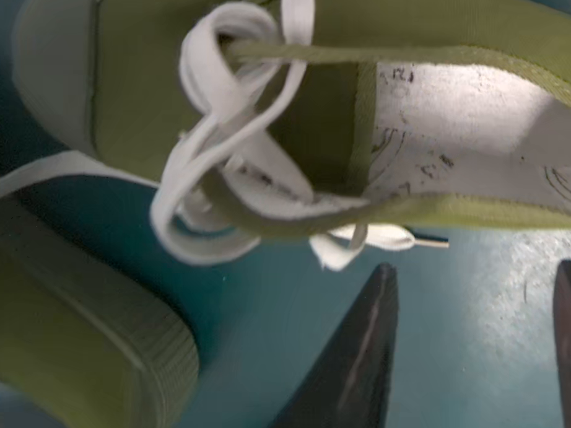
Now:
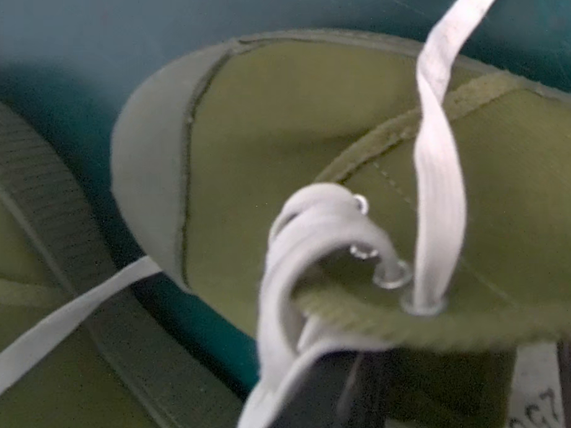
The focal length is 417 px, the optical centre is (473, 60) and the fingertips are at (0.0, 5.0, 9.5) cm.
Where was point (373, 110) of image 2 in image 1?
out of view
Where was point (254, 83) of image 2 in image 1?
out of view
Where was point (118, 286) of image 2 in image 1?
[12, 185]
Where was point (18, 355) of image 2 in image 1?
out of view
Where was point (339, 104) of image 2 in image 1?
out of view
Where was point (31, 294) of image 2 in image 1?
out of view
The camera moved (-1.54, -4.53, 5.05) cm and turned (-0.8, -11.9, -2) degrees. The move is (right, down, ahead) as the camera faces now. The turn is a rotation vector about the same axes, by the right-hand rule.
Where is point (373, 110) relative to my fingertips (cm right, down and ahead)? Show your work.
Same point in image 1: out of view, so can't triangulate
Depth ≈ 11.4 cm
Right of the camera = (x - centre x) * depth / focal length = (373 - 473) * 11.4 / 417 = -2.7 cm
Down from the camera = (y - centre y) * depth / focal length = (110 - 60) * 11.4 / 417 = 1.4 cm
From the fingertips = (right, down, depth) - fingertips = (-2.7, 1.4, 11.4) - (0.0, 5.0, 9.5) = (-2.7, -3.6, 1.9) cm
Would closing now pinch that exact spot? no
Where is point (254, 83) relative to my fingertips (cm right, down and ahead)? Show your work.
Same point in image 1: out of view, so can't triangulate
Depth ≈ 12.4 cm
Right of the camera = (x - centre x) * depth / focal length = (254 - 473) * 12.4 / 417 = -6.5 cm
Down from the camera = (y - centre y) * depth / focal length = (83 - 60) * 12.4 / 417 = 0.7 cm
From the fingertips = (right, down, depth) - fingertips = (-6.5, 0.7, 12.4) - (0.0, 5.0, 9.5) = (-6.5, -4.3, 2.9) cm
Would closing now pinch that exact spot? no
